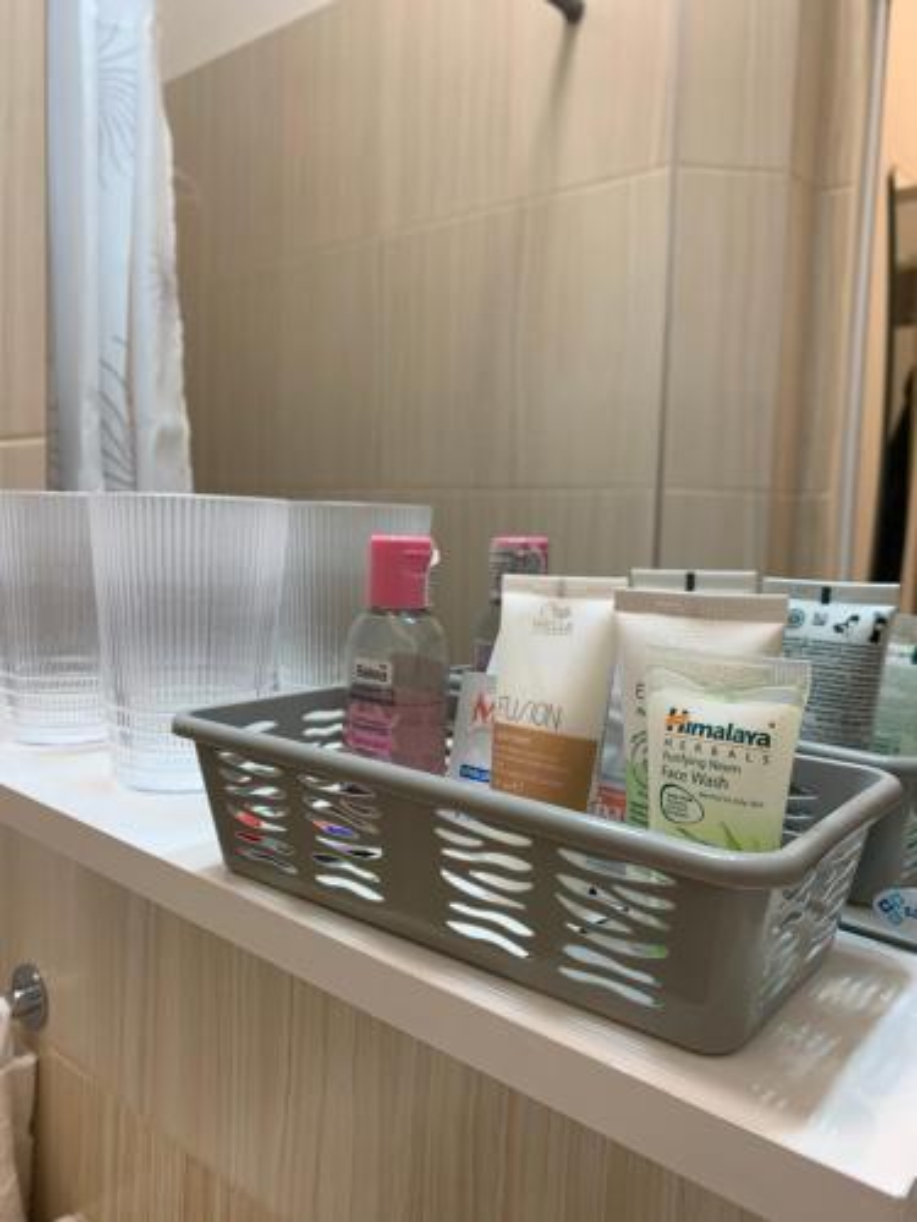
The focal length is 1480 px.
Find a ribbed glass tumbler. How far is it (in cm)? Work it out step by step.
Location: (182, 619)
Opposite edges: (150, 788), (206, 497)
Size in the image = sqrt((206 - 150)^2 + (788 - 497)^2) = 296 px
Physical size ≈ 12.9 cm
Depth = focal length * physical size / size in the image = 1480 * 12.9 / 296 = 64.5 cm
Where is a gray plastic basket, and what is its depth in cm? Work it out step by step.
Location: (539, 871)
Opposite edges: (211, 793), (827, 944)
Size in the image = sqrt((827 - 211)^2 + (944 - 793)^2) = 634 px
Physical size ≈ 20.4 cm
Depth = focal length * physical size / size in the image = 1480 * 20.4 / 634 = 47.6 cm
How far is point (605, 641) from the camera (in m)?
0.533
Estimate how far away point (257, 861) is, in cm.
55.2
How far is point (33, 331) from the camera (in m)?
0.847
